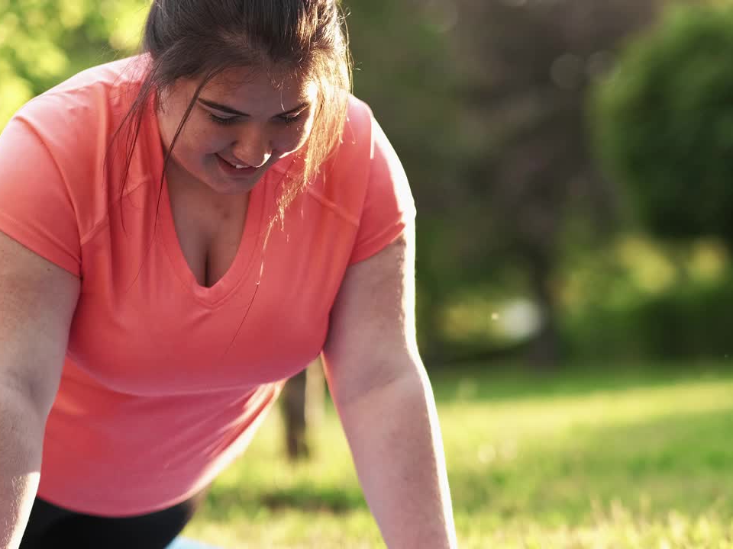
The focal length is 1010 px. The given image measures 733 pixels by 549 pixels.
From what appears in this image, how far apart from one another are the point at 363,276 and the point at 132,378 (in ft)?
1.57

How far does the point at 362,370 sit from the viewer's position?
2.00 meters

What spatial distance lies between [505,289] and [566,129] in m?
8.14

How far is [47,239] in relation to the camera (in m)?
1.67

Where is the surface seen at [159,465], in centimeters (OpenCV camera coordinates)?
(-46, 43, 224)

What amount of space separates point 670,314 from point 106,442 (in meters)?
21.5

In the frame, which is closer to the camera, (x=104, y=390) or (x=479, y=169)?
(x=104, y=390)

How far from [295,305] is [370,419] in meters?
0.30

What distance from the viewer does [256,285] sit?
1847mm

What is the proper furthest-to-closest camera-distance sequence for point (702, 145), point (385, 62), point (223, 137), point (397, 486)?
point (385, 62), point (702, 145), point (397, 486), point (223, 137)

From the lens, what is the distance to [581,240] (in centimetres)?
2636

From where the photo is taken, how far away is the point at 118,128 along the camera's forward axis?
176 centimetres

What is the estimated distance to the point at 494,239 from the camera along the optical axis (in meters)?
24.3

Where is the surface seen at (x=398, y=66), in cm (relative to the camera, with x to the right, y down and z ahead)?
(75, -480, 2324)

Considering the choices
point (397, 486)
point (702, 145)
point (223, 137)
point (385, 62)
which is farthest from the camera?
point (385, 62)

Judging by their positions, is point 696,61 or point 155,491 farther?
point 696,61

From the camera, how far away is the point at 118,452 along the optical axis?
2.19 meters

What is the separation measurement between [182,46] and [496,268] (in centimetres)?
2452

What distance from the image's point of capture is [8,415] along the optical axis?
1.70 m

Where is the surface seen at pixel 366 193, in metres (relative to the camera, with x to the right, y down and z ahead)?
(0.00, -0.16, 1.93)

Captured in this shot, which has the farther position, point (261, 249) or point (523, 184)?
point (523, 184)

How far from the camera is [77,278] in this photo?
1.75 meters

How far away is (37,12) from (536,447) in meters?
5.18
